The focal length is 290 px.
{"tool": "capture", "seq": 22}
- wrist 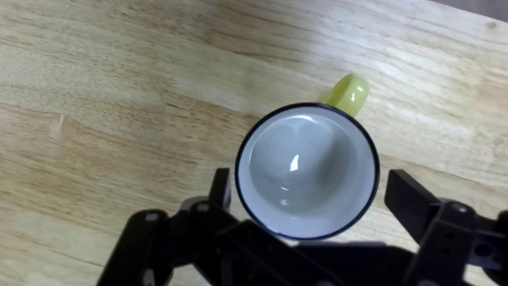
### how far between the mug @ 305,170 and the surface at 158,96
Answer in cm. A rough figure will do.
16 cm

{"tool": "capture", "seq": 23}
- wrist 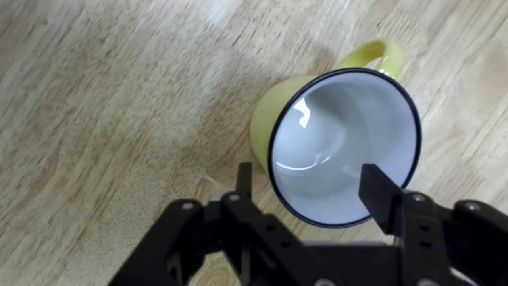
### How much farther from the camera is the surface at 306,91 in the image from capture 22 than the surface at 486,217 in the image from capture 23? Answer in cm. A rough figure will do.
16 cm

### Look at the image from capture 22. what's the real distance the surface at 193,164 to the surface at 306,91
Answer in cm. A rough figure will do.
13 cm

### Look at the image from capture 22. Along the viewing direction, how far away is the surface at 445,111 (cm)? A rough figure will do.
27 cm

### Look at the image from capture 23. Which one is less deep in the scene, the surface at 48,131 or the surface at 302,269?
the surface at 302,269

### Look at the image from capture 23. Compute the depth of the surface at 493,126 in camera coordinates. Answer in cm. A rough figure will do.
30 cm

